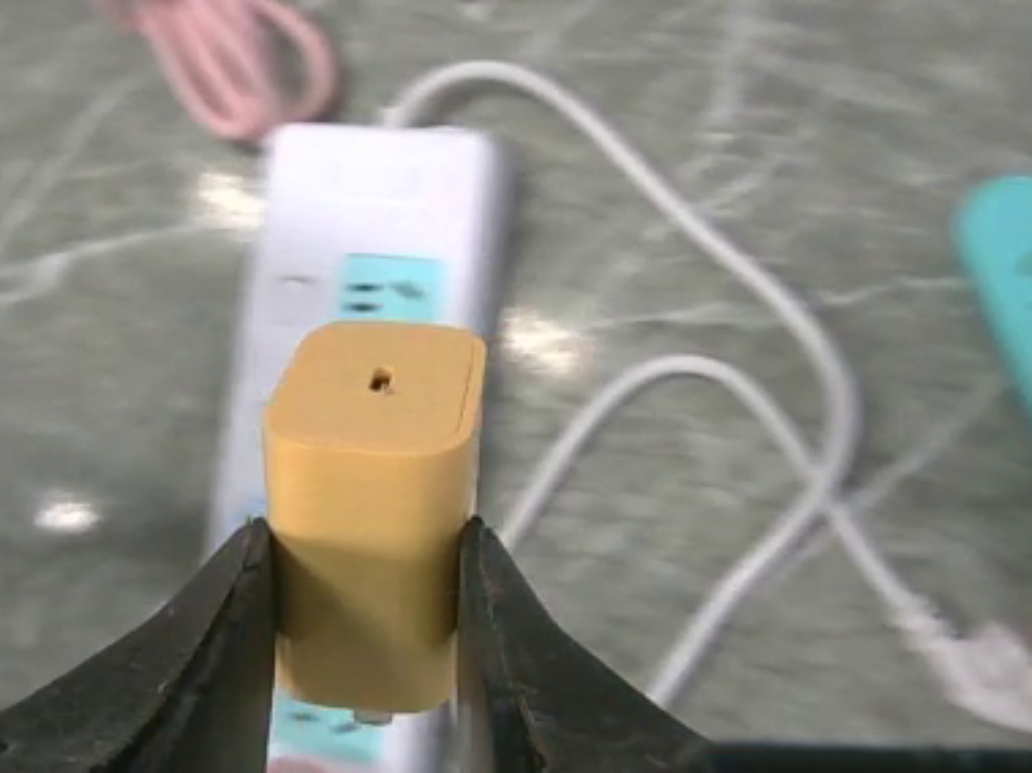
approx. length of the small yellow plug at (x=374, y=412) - 6 cm
